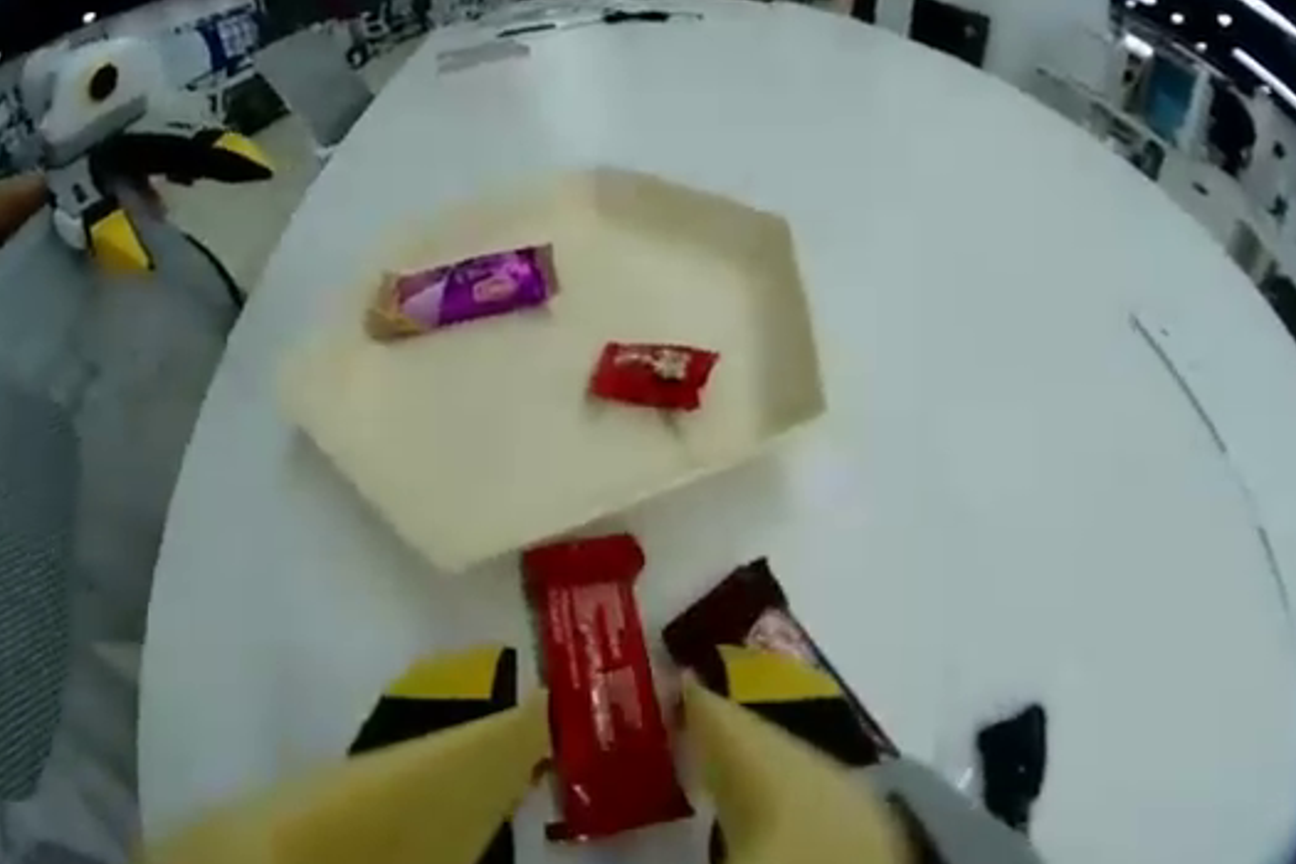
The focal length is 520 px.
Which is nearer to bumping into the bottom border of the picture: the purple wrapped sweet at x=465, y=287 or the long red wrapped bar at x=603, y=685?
the long red wrapped bar
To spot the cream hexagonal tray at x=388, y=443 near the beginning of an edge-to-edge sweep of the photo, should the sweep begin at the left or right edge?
left
